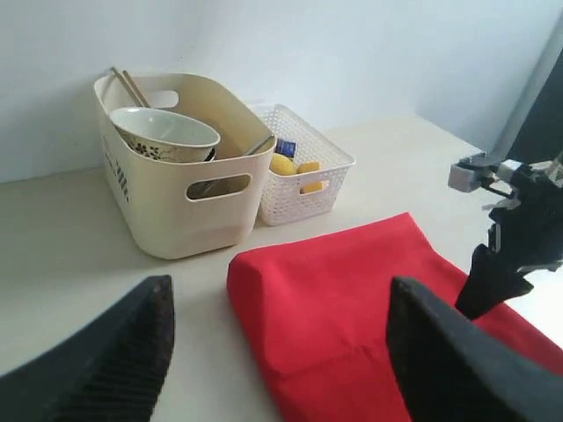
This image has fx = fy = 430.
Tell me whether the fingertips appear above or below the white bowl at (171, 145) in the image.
In the image, the fingertips are below the white bowl at (171, 145).

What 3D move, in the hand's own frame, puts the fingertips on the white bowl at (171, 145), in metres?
The fingertips will meet the white bowl at (171, 145) after a gripper-frame move of 0.116 metres to the left, 0.043 metres down and 0.343 metres forward.

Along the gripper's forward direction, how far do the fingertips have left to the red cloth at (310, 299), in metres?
The approach depth from the fingertips to the red cloth at (310, 299) is about 0.320 metres.

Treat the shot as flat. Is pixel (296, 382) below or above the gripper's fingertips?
Pixel (296, 382) appears below the gripper's fingertips in the shot.

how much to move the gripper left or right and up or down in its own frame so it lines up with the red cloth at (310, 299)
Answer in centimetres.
Aligning the claw with the red cloth at (310, 299) in gripper coordinates takes 3.3 centimetres to the right and 21.8 centimetres down.

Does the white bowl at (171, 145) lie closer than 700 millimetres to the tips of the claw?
Yes

